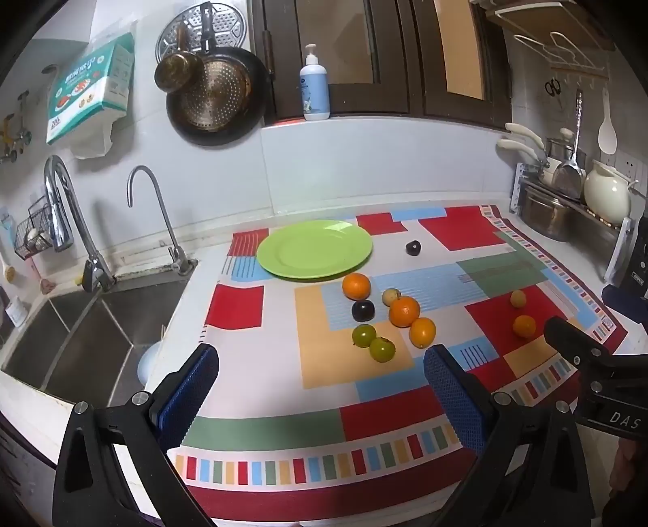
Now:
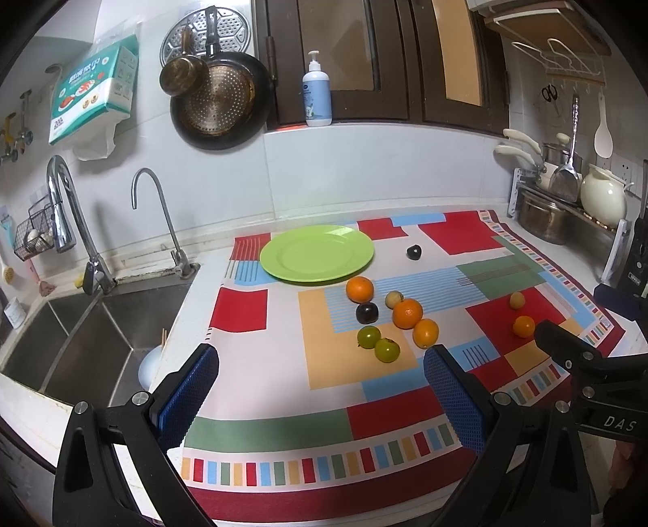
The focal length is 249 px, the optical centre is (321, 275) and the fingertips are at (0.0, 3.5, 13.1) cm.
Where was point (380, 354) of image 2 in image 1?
[374, 353]
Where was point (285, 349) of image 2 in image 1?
[280, 347]
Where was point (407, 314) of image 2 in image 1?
[404, 312]
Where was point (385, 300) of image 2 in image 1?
[382, 297]
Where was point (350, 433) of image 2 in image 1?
[342, 434]
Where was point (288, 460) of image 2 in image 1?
[279, 460]
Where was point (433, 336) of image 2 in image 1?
[430, 335]
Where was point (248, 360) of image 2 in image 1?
[243, 359]
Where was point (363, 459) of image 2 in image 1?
[354, 461]
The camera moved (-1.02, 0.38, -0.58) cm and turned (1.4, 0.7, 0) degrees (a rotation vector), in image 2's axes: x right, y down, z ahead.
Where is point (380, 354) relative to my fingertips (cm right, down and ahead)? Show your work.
Match in image 1: (374, 353)
Lens distortion: small
Corrected for the turn = (374, 353) rotated by (-1.4, -0.7, 0) degrees = (371, 360)
Disparity in x = 371 - 380 = -9 px, too small to triangulate
Estimated depth ≈ 26.7 cm
Right of the camera ≈ 6.7 cm
Down from the camera ≈ 9.0 cm
From the fingertips = (right, down, depth) - fingertips = (6.7, 9.0, 26.7) - (0.0, 3.5, 13.1) = (6.7, 5.5, 13.6) cm
If I closed now, would that point be between the fingertips? no
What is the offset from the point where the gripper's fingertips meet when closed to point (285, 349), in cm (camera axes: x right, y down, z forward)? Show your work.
Match in image 1: (280, 347)
Lens distortion: small
Corrected for the turn = (280, 347) rotated by (-1.4, -0.7, 0) degrees = (277, 354)
Disparity in x = 277 - 285 = -8 px, too small to triangulate
Estimated depth ≈ 30.4 cm
Right of the camera ≈ -4.6 cm
Down from the camera ≈ 9.4 cm
From the fingertips = (right, down, depth) - fingertips = (-4.6, 9.4, 30.4) - (0.0, 3.5, 13.1) = (-4.6, 5.9, 17.3) cm
If I closed now, would that point be between the fingertips? no
